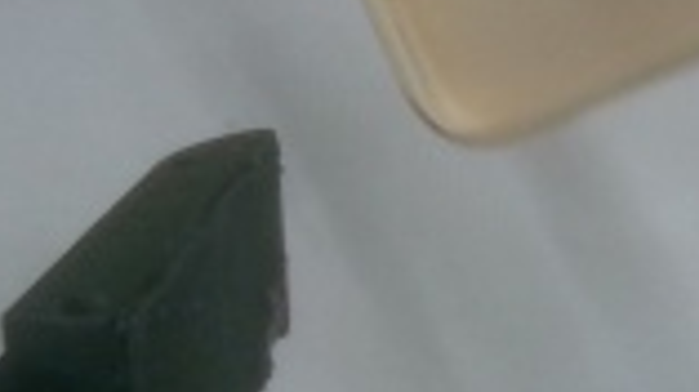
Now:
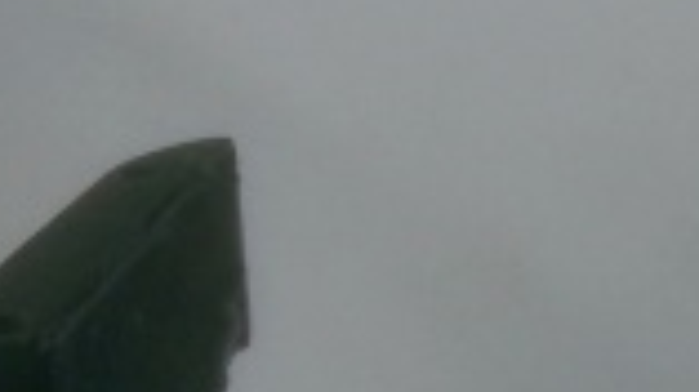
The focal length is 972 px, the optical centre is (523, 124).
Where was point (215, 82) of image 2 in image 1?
[581, 150]
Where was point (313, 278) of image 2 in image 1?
out of view
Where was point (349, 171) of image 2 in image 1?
out of view
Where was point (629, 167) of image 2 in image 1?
out of view
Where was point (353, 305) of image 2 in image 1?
out of view
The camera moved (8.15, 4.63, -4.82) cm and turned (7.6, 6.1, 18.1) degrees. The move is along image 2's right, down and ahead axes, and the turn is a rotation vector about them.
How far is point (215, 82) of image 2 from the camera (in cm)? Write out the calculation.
In image 1: (581, 150)
Lens distortion: small
With the camera's turn undone = (581, 150) rotated by (-7.6, -6.1, -18.1) degrees = (505, 275)
Shift in x = 505 - 215 = 290 px
Pixels from centre = 505 - 523 = -18 px
Depth = (focal length * move right - pixels from centre * move ahead) / shift = (972 * 8.15 - (-18) * (-4.82)) / 290 = (7921.8 - 86.76) / 290 = 7835.04 / 290 = 27.0 cm
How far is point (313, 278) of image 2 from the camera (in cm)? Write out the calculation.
In image 1: out of view, so can't triangulate
Depth by eye: about 22.7 cm
